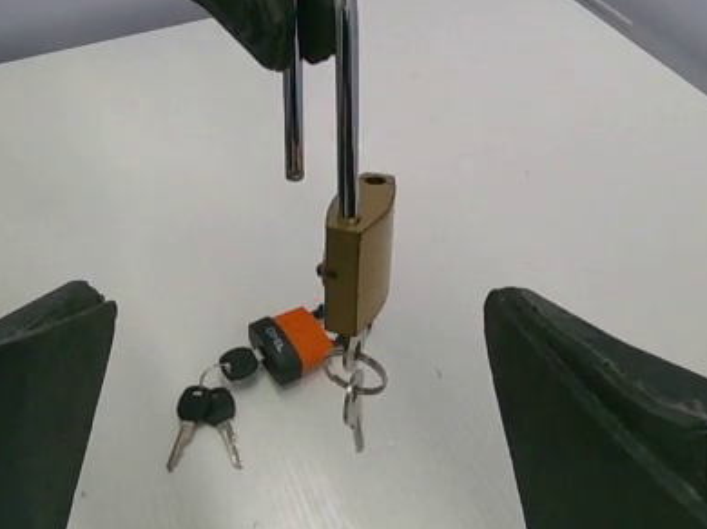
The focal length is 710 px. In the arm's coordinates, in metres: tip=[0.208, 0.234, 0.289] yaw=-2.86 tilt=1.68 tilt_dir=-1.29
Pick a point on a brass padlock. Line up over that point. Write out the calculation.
Brass padlock: at (359, 254)
Spot straight below the gripper: below the picture
Error right in the picture ≈ 0.013 m
Error up in the picture ≈ 0.005 m
Picture right, in the arm's axes = (cos(yaw), sin(yaw)) = (cos(-2.86), sin(-2.86)) = (-0.961, -0.278)
Picture up, in the arm's axes = (-sin(yaw), cos(yaw)) = (0.278, -0.961)
Move = error right × picture right + error up × picture up = 0.013 × (-0.961, -0.278) + 0.005 × (0.278, -0.961) = (-0.011, -0.008) m
Target = tip + move = (0.208, 0.234) + (-0.011, -0.008) = (0.197, 0.226) m
Length of the move = √((-0.011)² + (-0.008)²) = 0.014 m
Lined up before the move (within 0.02 m)? 0.014 < 0.02, so yes
